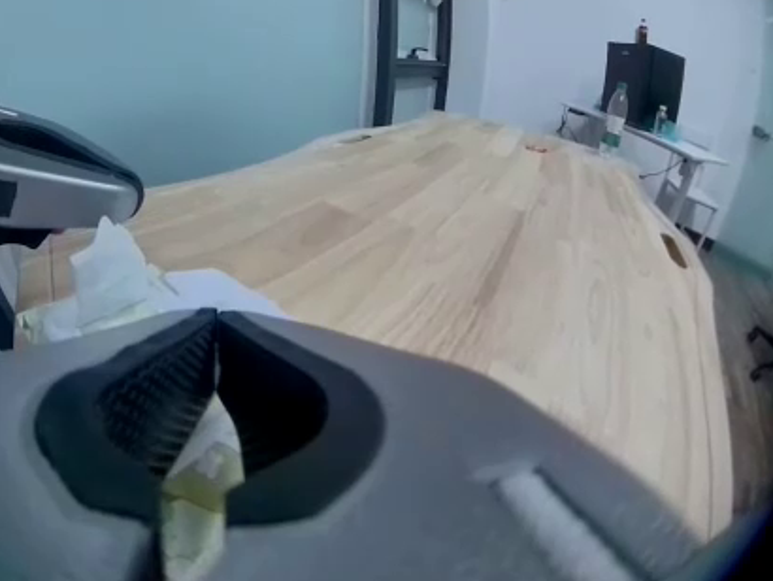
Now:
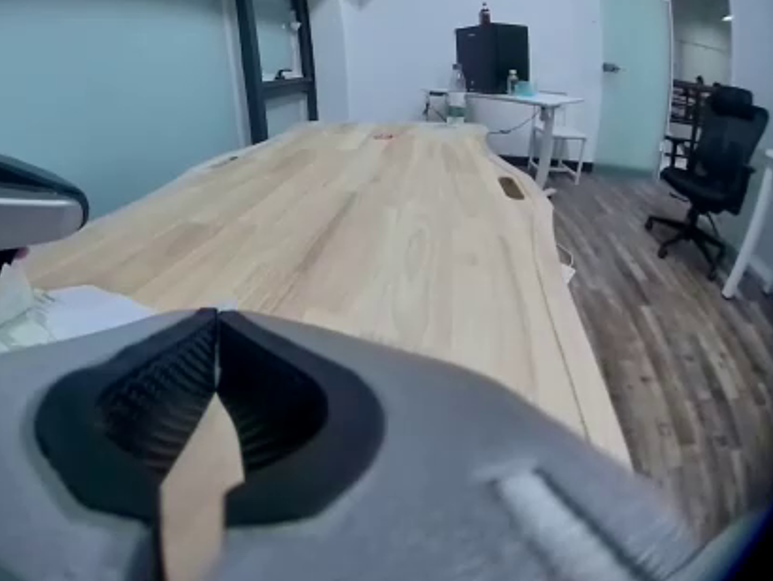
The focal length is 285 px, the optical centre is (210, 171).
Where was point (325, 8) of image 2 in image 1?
out of view
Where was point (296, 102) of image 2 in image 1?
[426, 87]
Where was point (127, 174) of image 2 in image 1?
[239, 134]
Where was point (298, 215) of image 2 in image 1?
[463, 226]
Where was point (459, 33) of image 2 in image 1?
[611, 47]
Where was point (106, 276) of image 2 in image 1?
[226, 253]
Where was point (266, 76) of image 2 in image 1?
[400, 52]
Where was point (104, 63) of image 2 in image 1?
[233, 10]
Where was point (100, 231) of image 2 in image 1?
[212, 193]
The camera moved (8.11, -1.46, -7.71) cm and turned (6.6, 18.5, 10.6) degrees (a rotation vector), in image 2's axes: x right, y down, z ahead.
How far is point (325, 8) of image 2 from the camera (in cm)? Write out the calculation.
Same point in image 1: out of view, so can't triangulate
Depth by eye ≈ 193.9 cm
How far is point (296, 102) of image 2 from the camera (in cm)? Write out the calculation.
Same point in image 1: (426, 87)
Lens distortion: too large to triangulate
Depth by eye ≈ 215.3 cm
